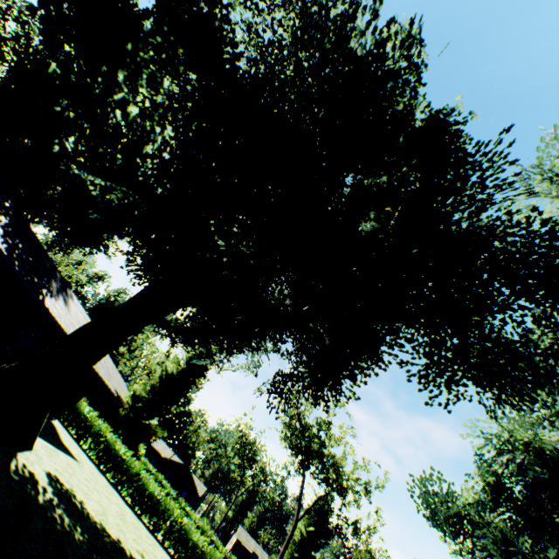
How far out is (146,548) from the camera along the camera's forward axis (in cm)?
1451

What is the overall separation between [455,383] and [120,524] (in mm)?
17362

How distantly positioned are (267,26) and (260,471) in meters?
75.0

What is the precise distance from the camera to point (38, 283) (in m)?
14.4

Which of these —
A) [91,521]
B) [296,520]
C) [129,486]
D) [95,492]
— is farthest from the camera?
[296,520]

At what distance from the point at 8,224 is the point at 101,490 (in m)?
15.1

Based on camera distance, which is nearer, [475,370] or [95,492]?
[475,370]

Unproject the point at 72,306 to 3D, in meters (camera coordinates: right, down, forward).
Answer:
(-14.42, 1.86, 19.52)

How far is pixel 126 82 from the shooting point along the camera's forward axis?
10047 millimetres

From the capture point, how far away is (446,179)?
14562mm

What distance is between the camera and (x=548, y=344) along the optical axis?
1515 cm

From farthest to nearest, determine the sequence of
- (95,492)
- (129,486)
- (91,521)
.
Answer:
(129,486) > (95,492) > (91,521)

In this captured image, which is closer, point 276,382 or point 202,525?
point 276,382

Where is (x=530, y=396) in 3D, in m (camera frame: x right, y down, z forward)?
(10.40, 4.83, 11.57)

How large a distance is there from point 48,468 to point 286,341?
13504 mm

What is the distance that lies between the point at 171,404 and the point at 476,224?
42.9 metres

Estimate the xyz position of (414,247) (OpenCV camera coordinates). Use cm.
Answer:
(581, -137, 1203)

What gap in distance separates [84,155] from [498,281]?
19081 millimetres

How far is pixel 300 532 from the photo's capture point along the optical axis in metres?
40.1

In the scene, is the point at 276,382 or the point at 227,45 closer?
the point at 227,45

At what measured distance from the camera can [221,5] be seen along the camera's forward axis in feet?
42.2

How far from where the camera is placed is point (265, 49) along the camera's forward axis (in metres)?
15.4

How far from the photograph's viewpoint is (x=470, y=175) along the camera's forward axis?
1176 cm
